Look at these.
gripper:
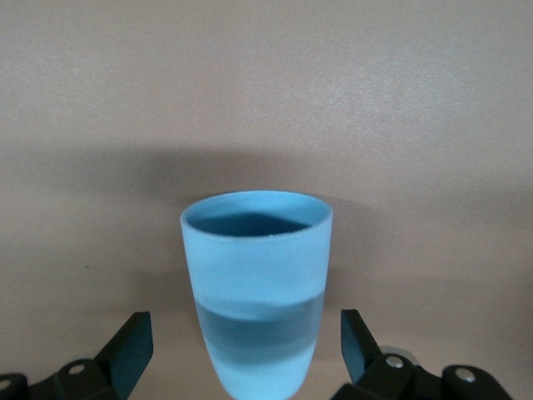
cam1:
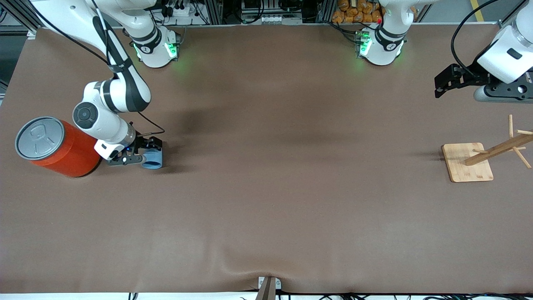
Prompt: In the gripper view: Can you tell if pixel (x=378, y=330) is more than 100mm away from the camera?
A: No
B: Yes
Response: B

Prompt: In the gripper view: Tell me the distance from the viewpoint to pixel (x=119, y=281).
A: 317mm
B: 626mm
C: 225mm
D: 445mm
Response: C

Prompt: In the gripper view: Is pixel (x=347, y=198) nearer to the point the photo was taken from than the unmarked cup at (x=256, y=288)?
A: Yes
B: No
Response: B

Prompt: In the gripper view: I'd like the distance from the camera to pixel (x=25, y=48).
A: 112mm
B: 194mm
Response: B

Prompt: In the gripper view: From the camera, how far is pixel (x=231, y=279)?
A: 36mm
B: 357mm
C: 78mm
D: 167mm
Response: D

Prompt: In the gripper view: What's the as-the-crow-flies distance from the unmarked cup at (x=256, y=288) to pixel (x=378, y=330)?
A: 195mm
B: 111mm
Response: B

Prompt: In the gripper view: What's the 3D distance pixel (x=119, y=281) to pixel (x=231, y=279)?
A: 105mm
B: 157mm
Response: A

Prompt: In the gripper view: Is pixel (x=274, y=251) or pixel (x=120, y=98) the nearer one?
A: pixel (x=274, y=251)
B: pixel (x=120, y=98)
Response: A

